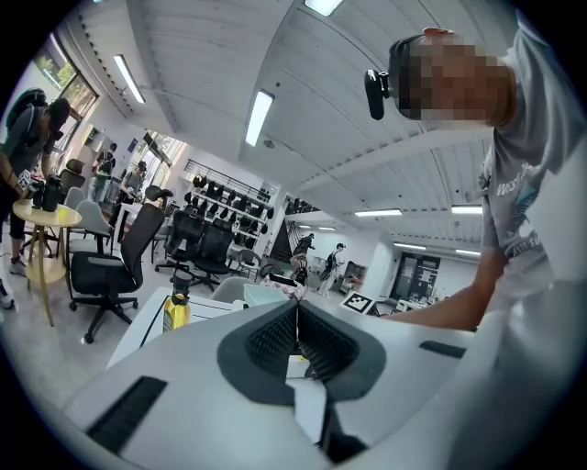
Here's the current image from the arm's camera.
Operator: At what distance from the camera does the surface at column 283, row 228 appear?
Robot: 530.6 cm
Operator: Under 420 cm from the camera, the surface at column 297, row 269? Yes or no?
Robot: yes
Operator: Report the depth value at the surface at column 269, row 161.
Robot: 324.3 cm
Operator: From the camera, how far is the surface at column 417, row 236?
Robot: 408.1 cm
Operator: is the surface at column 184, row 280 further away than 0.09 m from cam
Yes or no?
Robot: yes
